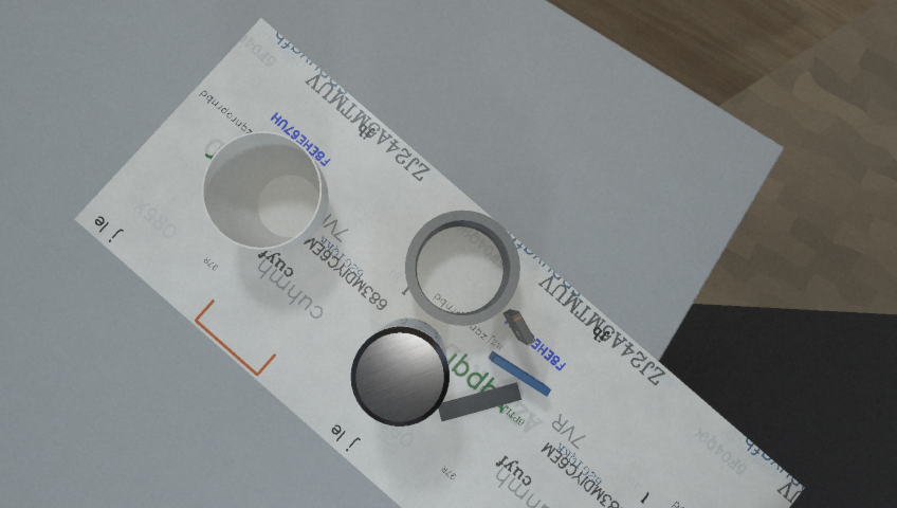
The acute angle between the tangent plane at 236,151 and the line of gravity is 3 degrees.
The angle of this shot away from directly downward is 4 degrees.
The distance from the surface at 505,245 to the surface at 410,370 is 13.6 cm.
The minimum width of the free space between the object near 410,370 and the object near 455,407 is 1.6 cm.
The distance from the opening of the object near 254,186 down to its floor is 8.1 cm.
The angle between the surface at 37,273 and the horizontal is 0 degrees.
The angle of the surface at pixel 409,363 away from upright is 90 degrees.
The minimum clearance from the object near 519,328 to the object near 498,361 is 2.0 cm.
